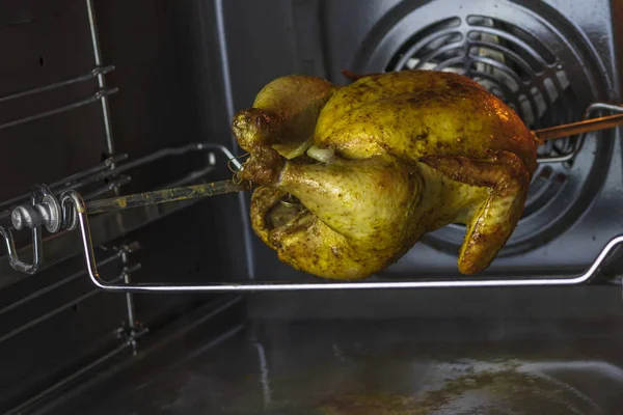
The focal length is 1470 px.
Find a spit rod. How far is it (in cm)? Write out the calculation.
Pixel: (167, 196)
Edge pixels: (86, 206), (250, 184)
Apparent span = sqrt((250 - 86)^2 + (206 - 184)^2) = 165 px
True span ≈ 11.5 cm
Depth = focal length * true span / apparent span = 1470 * 11.5 / 165 = 102.5 cm
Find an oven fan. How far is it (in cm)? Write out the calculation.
Pixel: (523, 93)
Edge pixels: (467, 17), (561, 228)
Apparent span = sqrt((561 - 467)^2 + (228 - 17)^2) = 231 px
True span ≈ 20.7 cm
Depth = focal length * true span / apparent span = 1470 * 20.7 / 231 = 131.7 cm
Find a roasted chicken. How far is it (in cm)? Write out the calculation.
Pixel: (382, 168)
Edge pixels: (239, 174), (534, 166)
Apparent span = sqrt((534 - 239)^2 + (174 - 166)^2) = 295 px
True span ≈ 22.1 cm
Depth = focal length * true span / apparent span = 1470 * 22.1 / 295 = 110.1 cm
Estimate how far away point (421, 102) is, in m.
1.103
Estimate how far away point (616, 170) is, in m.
1.304
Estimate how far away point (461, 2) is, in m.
1.307
